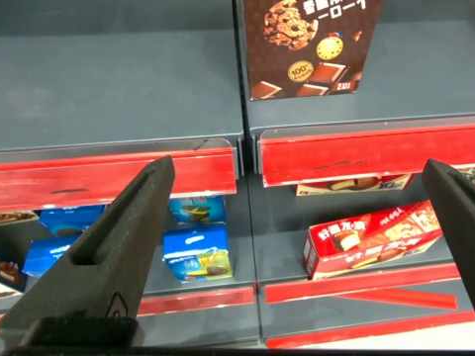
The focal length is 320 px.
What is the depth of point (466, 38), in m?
0.341
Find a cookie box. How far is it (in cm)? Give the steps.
Position in the image: (309, 44)
Opposite edges: (246, 49), (368, 49)
Size in pixels = 368 − 246 = 122 px
True size ≈ 9.8 cm
Depth = focal length × true size / size in pixels = 320 × 9.8 / 122 = 25.7 cm
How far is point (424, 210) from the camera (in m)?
0.579
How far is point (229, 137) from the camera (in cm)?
26.2
